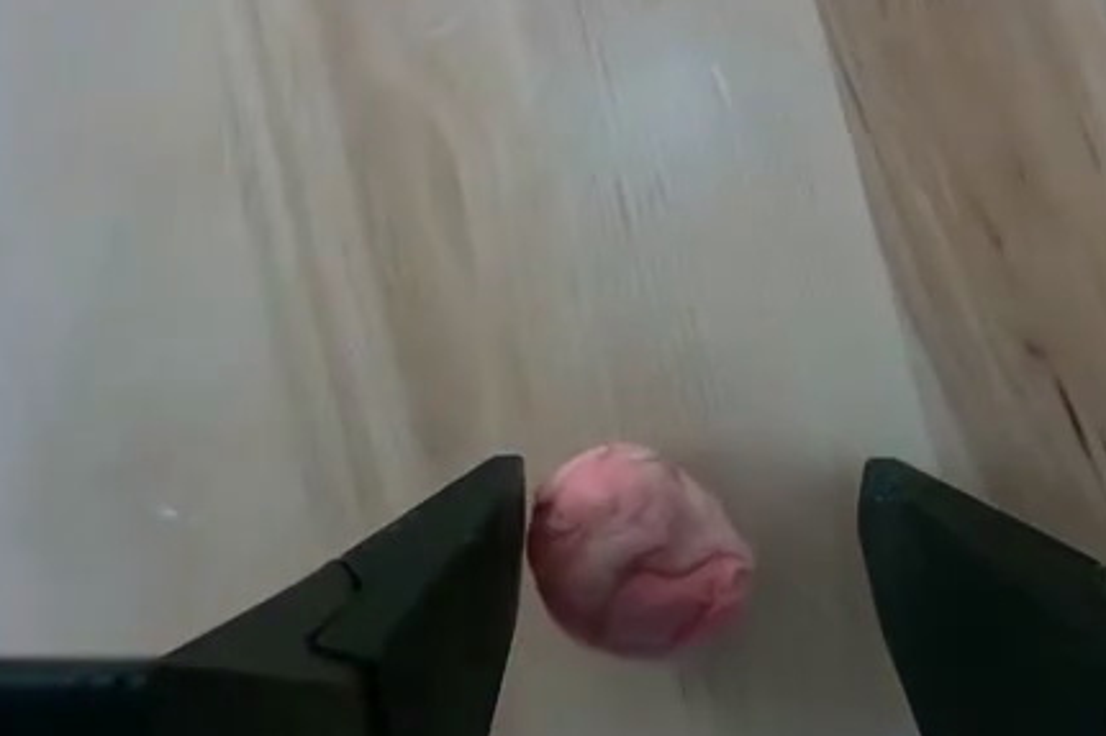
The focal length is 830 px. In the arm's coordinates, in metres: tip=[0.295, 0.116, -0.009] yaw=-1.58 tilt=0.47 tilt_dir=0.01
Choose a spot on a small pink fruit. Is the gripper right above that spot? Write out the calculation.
Small pink fruit: pixel (640, 552)
Spot straight below the gripper: (712, 501)
Error right in the picture ≈ -0.009 m
Error up in the picture ≈ -0.005 m
Picture right, in the arm's axes = (cos(yaw), sin(yaw)) = (cos(-1.58), sin(-1.58)) = (-0.009, -1.000)
Picture up, in the arm's axes = (-sin(yaw), cos(yaw)) = (1.000, -0.009)
Move = error right × picture right + error up × picture up = -0.009 × (-0.009, -1.000) + (-0.005) × (1.000, -0.009) = (-0.005, 0.009) m
Goal = tip + move = (0.295, 0.116) + (-0.005, 0.009) = (0.290, 0.125) m
Distance to move = √((-0.005)² + 0.009²) = 0.010 m
Lined up (within 0.02 m)? 0.010 < 0.02, so yes
